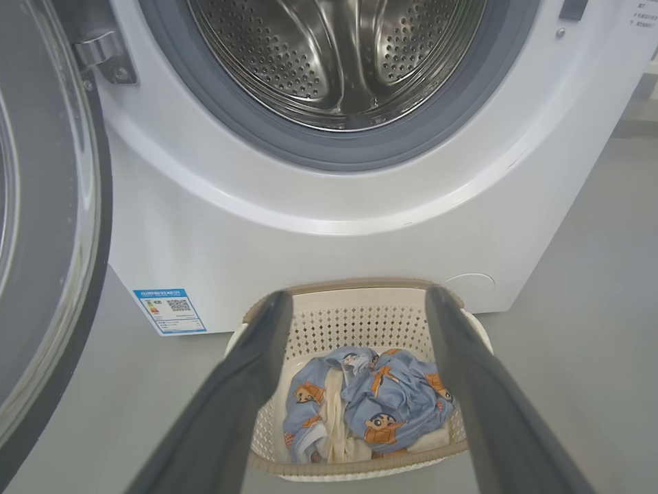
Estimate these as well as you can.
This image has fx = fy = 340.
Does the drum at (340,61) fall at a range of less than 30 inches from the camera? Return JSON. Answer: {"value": true}
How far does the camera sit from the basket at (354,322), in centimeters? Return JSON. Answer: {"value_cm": 50.6}
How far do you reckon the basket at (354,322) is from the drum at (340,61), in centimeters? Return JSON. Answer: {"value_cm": 34.4}
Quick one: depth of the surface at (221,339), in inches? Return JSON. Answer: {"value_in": 22.0}
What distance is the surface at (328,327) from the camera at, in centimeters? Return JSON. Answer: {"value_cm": 50.8}
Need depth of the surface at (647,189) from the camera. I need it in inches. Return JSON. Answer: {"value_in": 32.6}
